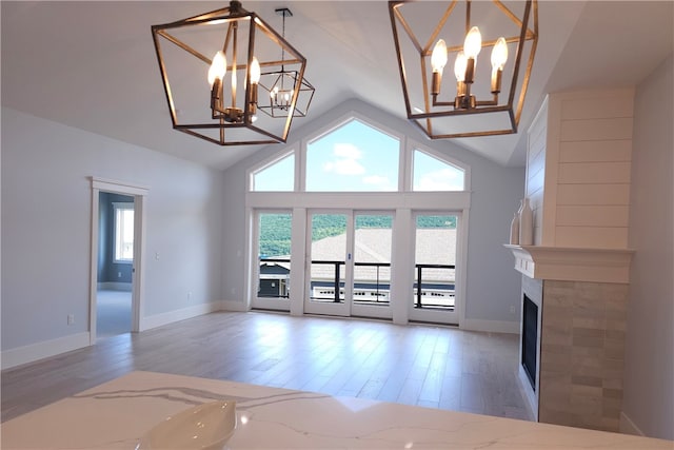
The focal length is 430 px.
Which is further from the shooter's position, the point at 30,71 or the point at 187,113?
the point at 187,113

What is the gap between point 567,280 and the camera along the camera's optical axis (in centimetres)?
315

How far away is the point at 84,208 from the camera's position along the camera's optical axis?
5.03m

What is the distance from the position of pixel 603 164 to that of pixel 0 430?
3.60 meters

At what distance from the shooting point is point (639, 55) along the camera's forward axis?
2.56 meters

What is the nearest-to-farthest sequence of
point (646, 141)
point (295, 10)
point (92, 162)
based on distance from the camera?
1. point (646, 141)
2. point (295, 10)
3. point (92, 162)

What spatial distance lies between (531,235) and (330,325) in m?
3.82

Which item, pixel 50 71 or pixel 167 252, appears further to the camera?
pixel 167 252

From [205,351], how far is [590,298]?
3.98 meters

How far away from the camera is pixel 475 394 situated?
382 cm

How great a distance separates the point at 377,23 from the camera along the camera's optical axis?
3.29m

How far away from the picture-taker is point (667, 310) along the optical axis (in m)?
2.47

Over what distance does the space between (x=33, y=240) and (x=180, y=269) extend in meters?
2.47

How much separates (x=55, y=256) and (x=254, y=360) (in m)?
2.47

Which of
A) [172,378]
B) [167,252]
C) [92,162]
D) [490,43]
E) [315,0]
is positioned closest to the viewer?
[490,43]

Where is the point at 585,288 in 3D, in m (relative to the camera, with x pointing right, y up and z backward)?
(1.81, -0.46, -3.12)

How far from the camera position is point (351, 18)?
3467 millimetres

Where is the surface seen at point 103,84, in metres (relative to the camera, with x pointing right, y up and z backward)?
(-2.43, 1.46, -4.43)

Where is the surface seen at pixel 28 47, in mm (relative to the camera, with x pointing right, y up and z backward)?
(-2606, 1497, -3604)

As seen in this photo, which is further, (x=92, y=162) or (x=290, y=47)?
(x=92, y=162)

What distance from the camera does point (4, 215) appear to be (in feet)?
13.6

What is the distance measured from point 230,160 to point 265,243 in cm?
161

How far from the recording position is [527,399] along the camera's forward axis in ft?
12.1
